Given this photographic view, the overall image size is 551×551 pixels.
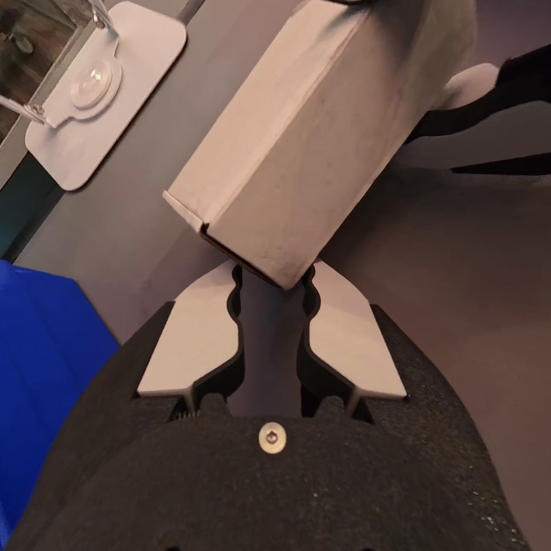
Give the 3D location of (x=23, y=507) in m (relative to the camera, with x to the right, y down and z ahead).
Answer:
(-0.097, 0.089, 0.089)

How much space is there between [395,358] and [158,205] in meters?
0.234

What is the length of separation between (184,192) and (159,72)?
234 mm

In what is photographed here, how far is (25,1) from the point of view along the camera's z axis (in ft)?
6.745

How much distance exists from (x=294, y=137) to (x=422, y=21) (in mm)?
70

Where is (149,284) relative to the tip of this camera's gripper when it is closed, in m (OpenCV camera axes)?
(-0.114, 0.017, 0.067)

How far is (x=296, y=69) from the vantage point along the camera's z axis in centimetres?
9.6

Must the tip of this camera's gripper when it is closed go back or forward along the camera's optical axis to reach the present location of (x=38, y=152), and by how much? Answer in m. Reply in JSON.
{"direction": "forward", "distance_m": 0.150}

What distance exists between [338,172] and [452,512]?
0.351 feet

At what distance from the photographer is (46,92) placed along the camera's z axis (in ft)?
1.041

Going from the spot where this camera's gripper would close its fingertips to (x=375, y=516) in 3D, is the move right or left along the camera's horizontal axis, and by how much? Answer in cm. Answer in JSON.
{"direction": "right", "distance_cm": 1.8}

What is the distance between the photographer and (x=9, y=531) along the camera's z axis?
0.270 ft

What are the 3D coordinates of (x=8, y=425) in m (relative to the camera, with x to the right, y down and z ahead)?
(-0.122, 0.068, 0.105)

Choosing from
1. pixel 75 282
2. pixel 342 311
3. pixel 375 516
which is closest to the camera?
pixel 375 516

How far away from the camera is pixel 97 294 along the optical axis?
0.749ft

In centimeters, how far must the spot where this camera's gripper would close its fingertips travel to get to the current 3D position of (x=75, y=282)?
22.3

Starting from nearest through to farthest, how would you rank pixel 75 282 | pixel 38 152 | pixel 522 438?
pixel 522 438
pixel 75 282
pixel 38 152

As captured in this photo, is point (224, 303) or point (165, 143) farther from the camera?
point (165, 143)

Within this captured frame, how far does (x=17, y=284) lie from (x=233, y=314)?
0.651 ft

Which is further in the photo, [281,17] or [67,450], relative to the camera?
[281,17]

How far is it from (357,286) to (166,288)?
16.0cm

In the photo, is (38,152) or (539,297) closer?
(539,297)

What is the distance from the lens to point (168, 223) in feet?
0.714

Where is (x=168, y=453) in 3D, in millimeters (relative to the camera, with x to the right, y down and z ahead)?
(-22, 36, 47)

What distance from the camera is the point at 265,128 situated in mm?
91

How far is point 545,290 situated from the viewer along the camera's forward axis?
12.9 centimetres

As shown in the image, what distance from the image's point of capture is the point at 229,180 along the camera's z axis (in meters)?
0.092
